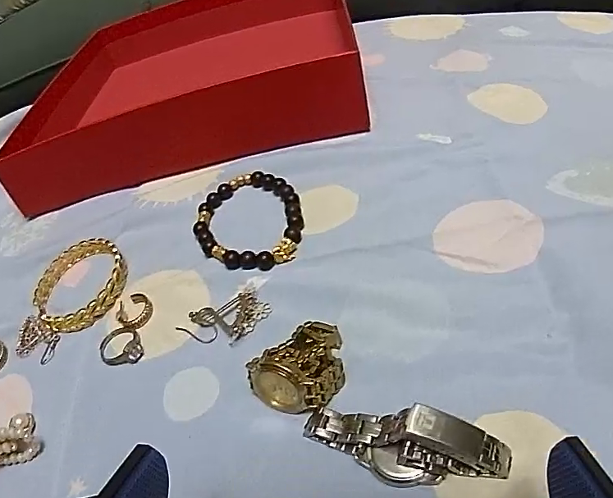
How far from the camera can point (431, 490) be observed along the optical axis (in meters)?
0.14

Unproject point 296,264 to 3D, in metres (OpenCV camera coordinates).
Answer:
(-0.004, 0.007, 0.220)

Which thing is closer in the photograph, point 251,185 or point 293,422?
point 293,422

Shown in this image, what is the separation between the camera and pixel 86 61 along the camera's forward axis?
42.1 centimetres

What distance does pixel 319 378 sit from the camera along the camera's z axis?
16.4cm

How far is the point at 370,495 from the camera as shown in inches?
5.59

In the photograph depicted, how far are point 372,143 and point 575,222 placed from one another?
11.8 centimetres

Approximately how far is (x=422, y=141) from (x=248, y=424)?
0.17 m

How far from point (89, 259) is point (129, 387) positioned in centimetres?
9.7

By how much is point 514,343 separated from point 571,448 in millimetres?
74

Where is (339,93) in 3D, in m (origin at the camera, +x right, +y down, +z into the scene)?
(0.017, -0.085, 0.264)

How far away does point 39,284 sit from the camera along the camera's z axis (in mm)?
253

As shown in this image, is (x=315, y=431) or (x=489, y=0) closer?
(x=315, y=431)

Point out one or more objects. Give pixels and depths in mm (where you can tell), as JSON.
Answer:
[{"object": "silver watch", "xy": [414, 442], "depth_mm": 138}, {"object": "red box", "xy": [205, 96], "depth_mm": 262}, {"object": "dark bead bracelet", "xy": [249, 218]}, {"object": "gold hoop earring", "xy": [136, 309]}, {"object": "ring", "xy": [123, 349]}, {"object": "gold watch", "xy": [299, 378], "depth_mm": 162}]

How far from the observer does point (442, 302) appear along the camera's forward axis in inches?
7.38

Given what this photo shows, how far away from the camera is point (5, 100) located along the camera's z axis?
1006mm

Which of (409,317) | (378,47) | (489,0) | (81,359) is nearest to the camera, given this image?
(409,317)

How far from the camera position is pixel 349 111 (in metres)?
0.27
